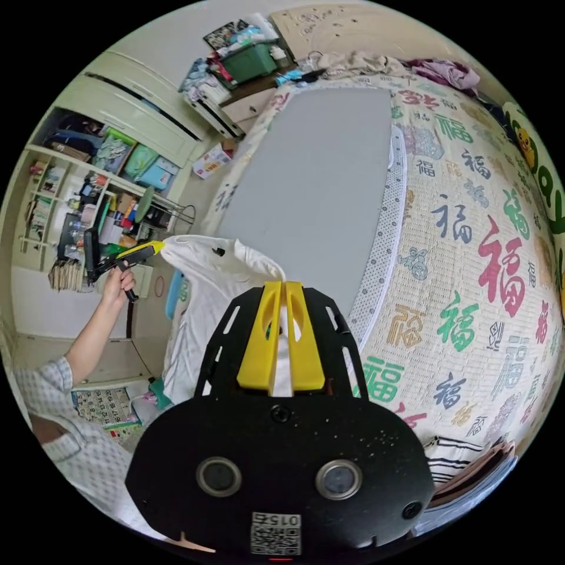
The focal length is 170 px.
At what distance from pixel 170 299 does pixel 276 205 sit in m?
1.017

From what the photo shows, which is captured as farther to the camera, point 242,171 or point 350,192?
point 242,171

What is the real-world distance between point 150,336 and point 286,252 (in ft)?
7.251

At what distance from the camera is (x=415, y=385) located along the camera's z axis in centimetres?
25.0

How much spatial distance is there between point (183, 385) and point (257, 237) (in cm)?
61.7

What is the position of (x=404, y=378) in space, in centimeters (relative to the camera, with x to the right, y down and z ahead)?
(24.8, 18.5, 26.4)

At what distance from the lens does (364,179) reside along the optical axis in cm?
33.4

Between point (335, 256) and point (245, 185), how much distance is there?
39.7 centimetres

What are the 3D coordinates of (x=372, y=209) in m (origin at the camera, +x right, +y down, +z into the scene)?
(0.198, -0.179, 0.322)

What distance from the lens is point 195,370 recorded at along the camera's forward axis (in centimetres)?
50.0

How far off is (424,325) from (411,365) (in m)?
0.086

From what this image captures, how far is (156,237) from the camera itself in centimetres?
176.2

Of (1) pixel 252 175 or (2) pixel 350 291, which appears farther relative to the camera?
(1) pixel 252 175

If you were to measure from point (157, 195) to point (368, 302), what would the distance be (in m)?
2.194

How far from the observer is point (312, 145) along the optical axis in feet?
1.318

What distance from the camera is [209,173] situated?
1379 millimetres

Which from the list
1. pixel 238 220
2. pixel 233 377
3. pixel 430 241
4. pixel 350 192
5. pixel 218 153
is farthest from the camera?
pixel 218 153

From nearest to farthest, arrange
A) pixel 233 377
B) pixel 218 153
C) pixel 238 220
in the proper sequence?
pixel 233 377 → pixel 238 220 → pixel 218 153

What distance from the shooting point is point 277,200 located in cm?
42.8

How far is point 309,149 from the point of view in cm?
40.5

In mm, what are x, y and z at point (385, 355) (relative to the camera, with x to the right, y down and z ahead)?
(206, 137, 291)

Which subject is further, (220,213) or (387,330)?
(220,213)

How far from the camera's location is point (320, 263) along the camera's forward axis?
362 mm
